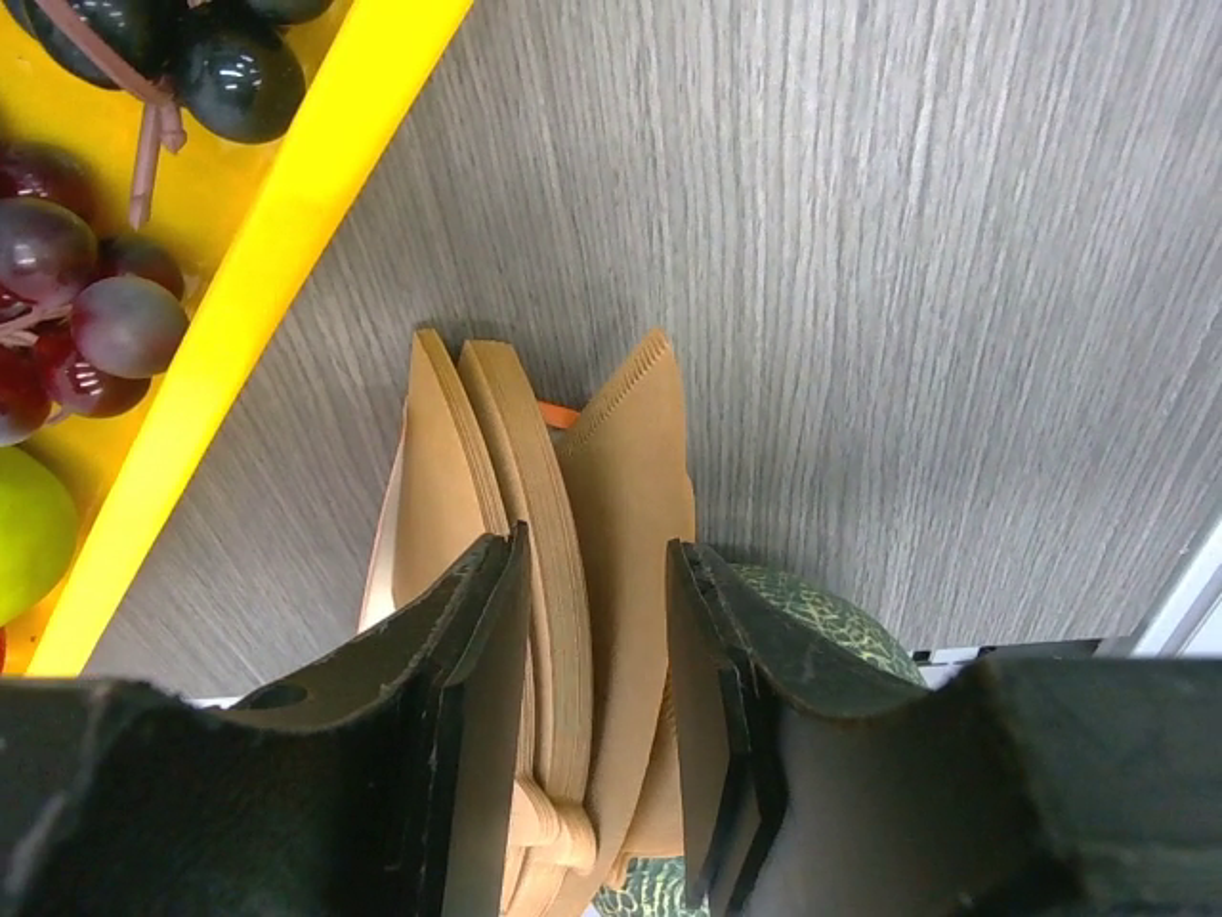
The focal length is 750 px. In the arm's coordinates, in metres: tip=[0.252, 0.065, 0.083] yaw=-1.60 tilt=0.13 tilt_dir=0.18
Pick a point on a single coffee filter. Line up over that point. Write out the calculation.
Single coffee filter: at (631, 480)
Where the gripper would land: (601, 434)
Error right in the image ~ 0.007 m
Error up in the image ~ -0.003 m
Image right, in the arm's axes = (cos(yaw), sin(yaw)) = (cos(-1.60), sin(-1.60)) = (-0.029, -1.000)
Image up, in the arm's axes = (-sin(yaw), cos(yaw)) = (1.000, -0.029)
Move = error right * image right + error up * image up = 0.007 * (-0.029, -1.000) + (-0.003) * (1.000, -0.029) = (-0.003, -0.007) m
New position = tip + move = (0.252, 0.065) + (-0.003, -0.007) = (0.249, 0.058) m
Length of the move = sqrt((-0.003)**2 + (-0.007)**2) = 0.008 m
Lined up already (within 0.02 m)? 0.008 < 0.02, so yes
